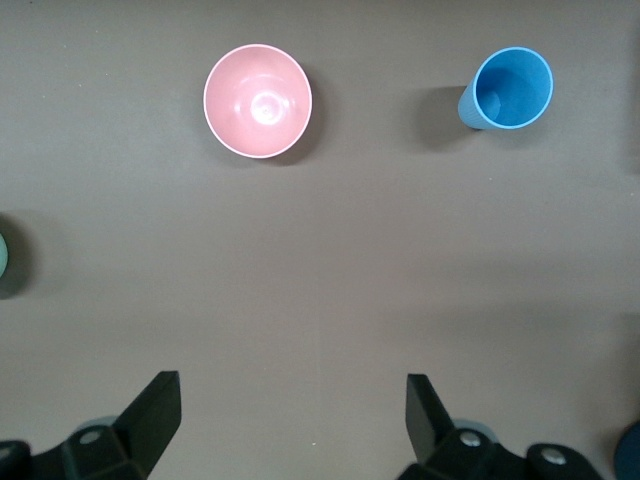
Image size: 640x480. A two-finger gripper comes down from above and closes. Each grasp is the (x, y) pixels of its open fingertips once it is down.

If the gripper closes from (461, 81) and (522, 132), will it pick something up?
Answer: Yes

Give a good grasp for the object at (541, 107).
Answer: [[483, 58], [520, 130]]

